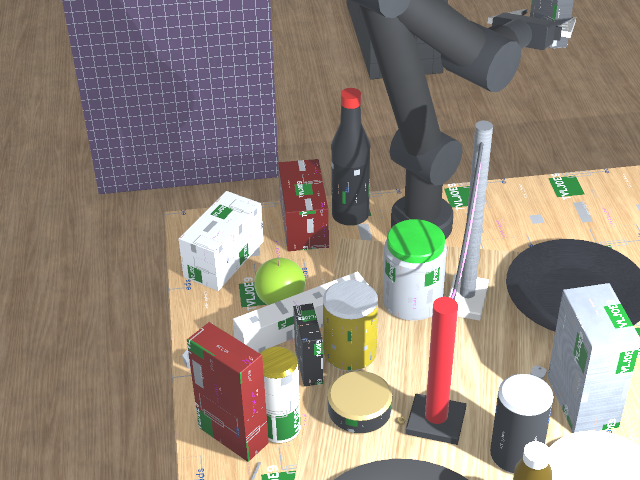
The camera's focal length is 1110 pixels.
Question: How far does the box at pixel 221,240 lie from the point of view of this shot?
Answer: 5.3ft

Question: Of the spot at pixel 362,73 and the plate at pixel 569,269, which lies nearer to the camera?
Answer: The plate at pixel 569,269

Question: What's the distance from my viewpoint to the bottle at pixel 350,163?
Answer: 5.5ft

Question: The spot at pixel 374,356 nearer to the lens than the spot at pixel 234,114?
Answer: Yep

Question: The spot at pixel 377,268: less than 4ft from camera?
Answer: Nope

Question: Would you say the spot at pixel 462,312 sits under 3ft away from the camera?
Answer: Nope

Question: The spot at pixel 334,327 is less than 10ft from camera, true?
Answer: Yep

